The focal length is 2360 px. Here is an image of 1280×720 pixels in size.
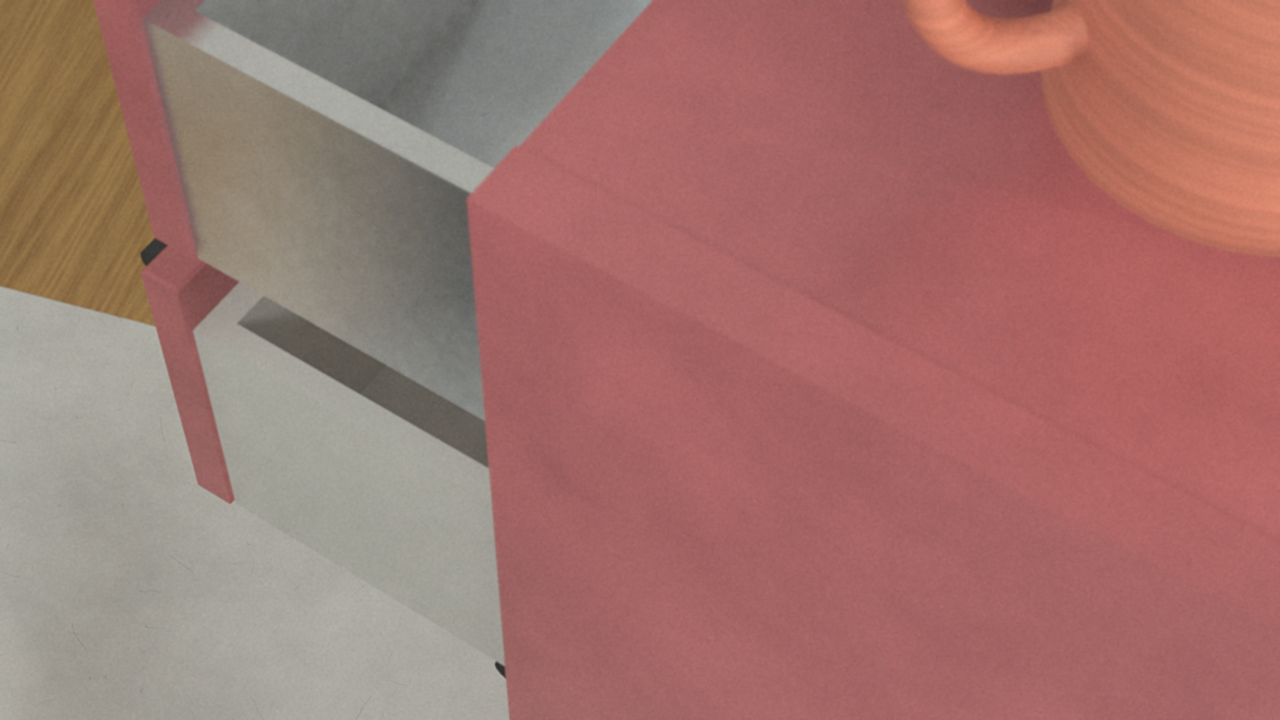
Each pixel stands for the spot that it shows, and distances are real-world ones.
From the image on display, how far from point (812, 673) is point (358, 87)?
198 millimetres

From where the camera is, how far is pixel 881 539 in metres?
0.434

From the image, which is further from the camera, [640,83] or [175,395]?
[175,395]

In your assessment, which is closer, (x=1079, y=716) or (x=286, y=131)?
(x=1079, y=716)

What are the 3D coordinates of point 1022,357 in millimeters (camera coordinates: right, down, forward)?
(67, 0, 414)

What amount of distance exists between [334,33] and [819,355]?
202mm

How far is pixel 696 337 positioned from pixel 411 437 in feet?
0.605

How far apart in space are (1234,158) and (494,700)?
70.1 cm

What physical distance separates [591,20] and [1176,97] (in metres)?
0.244

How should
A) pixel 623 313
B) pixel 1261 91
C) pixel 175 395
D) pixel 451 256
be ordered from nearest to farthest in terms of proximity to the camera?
1. pixel 1261 91
2. pixel 623 313
3. pixel 451 256
4. pixel 175 395

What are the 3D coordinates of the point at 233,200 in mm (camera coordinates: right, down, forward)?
(-94, -37, 545)

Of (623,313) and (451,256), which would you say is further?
(451,256)

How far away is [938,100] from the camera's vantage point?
449 millimetres

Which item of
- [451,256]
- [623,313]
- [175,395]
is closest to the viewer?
[623,313]

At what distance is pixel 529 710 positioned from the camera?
0.592m

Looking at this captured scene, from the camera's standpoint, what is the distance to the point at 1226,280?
0.424 m

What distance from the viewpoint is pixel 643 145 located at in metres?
0.442

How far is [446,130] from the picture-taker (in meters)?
0.599

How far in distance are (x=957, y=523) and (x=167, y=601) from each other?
0.734 meters

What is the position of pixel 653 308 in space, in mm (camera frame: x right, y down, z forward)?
(2, -9, 423)

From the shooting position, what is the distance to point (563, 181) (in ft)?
1.430

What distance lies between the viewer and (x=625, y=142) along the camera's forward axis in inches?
17.41

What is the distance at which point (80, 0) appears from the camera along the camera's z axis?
2.264 m
